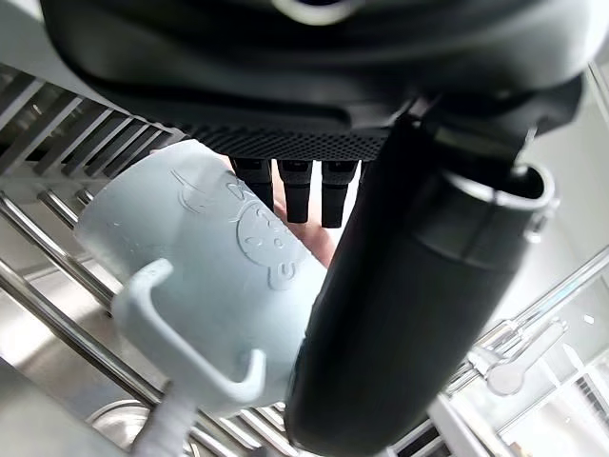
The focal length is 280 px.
Report the depth value at the cup near (199, 276). [centimetres] Return JSON.
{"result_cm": 9.8}
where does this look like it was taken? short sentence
It looks like a stainless steel kitchen sink area.
Is point (316, 430) at a shallower depth than point (266, 394)? Return JSON.
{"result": true}
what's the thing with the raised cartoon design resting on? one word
rack
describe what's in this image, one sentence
A black gripper is at a pale blue-grey mug with an embossed cartoon design, which is lying on its side on metal bars.
